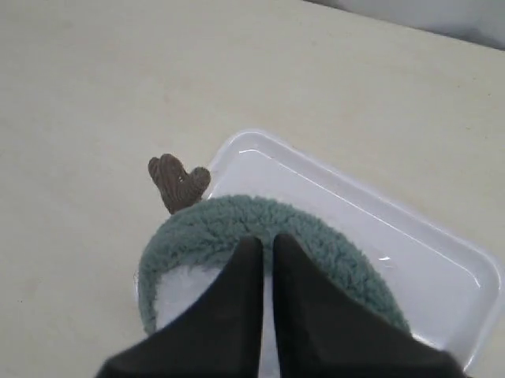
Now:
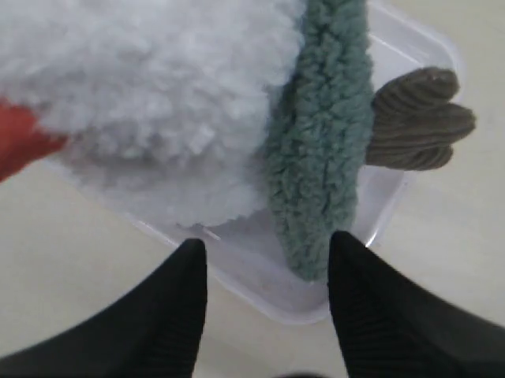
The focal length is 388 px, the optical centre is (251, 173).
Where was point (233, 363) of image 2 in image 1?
out of view
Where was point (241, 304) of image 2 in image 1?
out of view
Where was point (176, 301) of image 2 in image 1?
on the gripper
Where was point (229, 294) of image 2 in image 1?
out of view
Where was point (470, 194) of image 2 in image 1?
out of view
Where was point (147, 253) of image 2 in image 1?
out of view
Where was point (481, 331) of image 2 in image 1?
on the gripper
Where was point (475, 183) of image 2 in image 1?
out of view
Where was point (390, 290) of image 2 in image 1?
on the gripper
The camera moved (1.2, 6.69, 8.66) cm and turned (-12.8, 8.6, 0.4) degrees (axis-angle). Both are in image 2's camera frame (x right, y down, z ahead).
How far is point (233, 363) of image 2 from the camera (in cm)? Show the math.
Match in image 1: out of view, so can't triangulate
Depth ≈ 23.9 cm
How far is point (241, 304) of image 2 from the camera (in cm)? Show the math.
Match in image 1: out of view, so can't triangulate
Depth ≈ 24.2 cm
